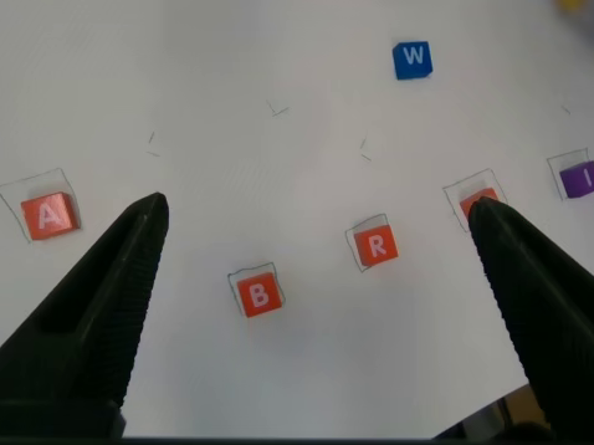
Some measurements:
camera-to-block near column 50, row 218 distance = 29.6 centimeters
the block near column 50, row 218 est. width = 3.3 centimeters
